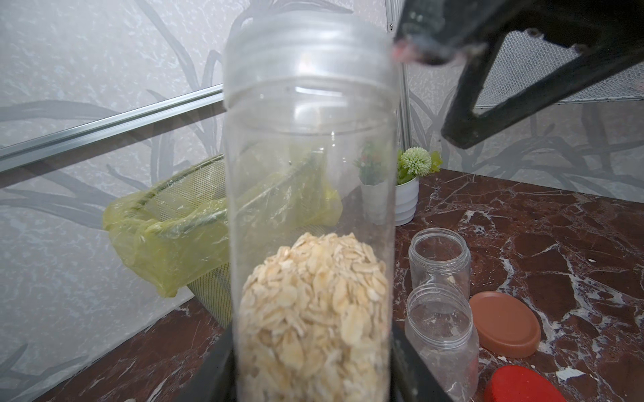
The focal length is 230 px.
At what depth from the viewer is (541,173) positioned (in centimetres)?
57.8

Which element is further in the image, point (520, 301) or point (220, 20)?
point (220, 20)

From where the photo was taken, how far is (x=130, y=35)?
41.8cm

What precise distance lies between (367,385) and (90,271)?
2.129ft

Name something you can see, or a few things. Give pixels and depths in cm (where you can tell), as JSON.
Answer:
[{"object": "oatmeal", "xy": [313, 306], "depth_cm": 5.5}, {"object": "slim jar", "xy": [310, 139]}]

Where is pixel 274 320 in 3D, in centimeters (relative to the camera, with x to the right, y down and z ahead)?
(-1.1, 2.8, 5.6)

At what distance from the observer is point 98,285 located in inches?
18.97

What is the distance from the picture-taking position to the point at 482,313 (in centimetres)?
32.8

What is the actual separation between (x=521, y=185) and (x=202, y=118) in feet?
2.58

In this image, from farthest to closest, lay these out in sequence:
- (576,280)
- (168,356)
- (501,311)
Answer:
(168,356)
(576,280)
(501,311)

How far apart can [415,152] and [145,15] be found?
1.918 ft

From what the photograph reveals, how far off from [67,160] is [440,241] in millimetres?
673

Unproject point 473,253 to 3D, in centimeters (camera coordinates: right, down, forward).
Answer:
(29.7, 9.8, 43.8)

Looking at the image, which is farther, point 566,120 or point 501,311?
point 566,120

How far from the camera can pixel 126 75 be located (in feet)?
1.41

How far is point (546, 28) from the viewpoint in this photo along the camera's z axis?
0.330 ft

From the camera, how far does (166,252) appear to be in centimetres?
19.5

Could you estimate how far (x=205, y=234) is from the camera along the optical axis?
0.20m
